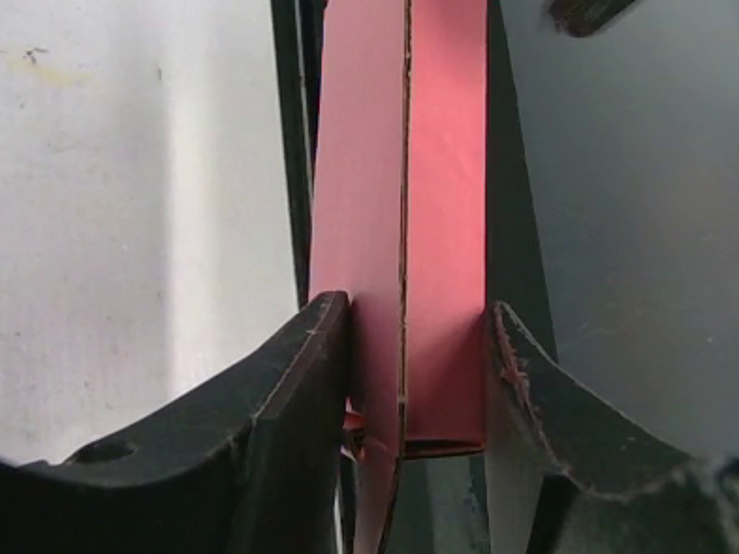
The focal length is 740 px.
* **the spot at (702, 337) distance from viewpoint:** 19 inches.
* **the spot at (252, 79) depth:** 14 inches.
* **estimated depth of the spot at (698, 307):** 19 inches.
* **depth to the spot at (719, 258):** 20 inches.
